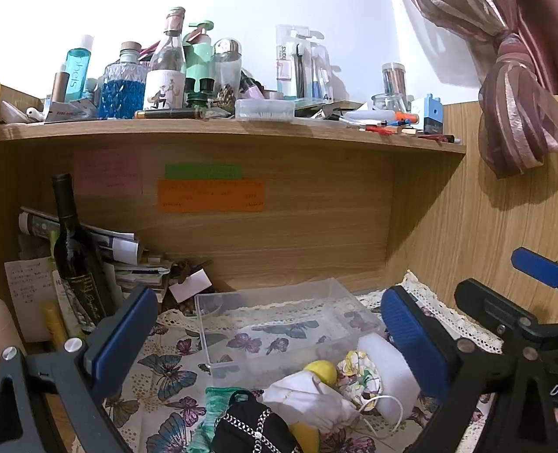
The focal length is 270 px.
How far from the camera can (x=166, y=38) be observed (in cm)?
26.7

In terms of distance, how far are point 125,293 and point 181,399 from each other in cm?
18.7

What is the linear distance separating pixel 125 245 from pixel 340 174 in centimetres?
44.2

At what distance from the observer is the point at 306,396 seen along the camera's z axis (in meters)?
0.26

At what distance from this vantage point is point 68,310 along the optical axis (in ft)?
1.00

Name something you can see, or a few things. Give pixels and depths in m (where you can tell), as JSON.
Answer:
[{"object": "white foam block", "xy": [387, 366], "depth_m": 0.264}, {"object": "clear plastic box", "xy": [278, 323]}, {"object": "black chain-patterned pouch", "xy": [261, 449]}, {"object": "shelf", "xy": [226, 131], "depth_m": 0.273}, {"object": "yellow ball", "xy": [322, 371], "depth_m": 0.308}, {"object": "pink curtain", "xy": [523, 122]}]

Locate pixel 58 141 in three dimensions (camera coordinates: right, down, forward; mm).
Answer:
(-301, -112, 262)

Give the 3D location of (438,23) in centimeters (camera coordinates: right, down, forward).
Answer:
(29.7, -36.3, 31.8)

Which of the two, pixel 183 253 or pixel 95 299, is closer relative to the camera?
pixel 95 299

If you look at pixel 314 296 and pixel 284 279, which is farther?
pixel 284 279

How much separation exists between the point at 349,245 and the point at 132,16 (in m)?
0.71

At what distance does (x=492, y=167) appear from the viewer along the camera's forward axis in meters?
0.29

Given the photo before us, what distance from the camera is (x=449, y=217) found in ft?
1.47

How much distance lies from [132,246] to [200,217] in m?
0.17

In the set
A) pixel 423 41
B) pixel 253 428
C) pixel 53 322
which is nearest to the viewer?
pixel 253 428

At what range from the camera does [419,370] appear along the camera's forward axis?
7.4 cm

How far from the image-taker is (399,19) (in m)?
0.52

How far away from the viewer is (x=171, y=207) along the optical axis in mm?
479
